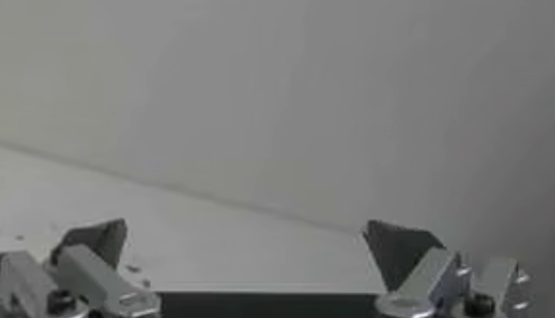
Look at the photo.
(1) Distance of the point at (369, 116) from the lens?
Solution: Around 0.568m.
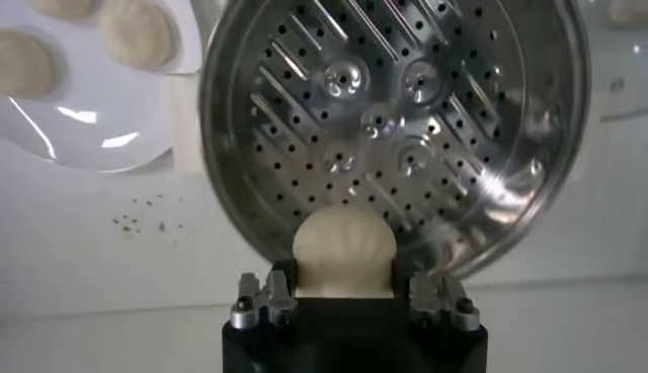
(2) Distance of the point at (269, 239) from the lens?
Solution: Around 0.293m.
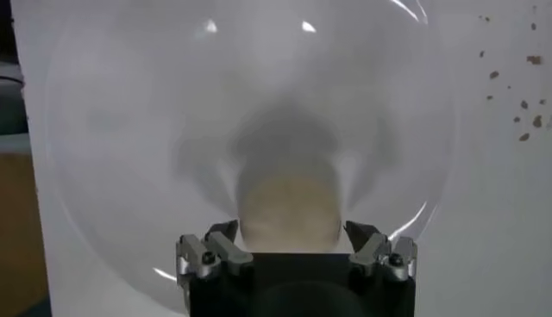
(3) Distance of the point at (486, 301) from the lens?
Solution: Around 0.262m.
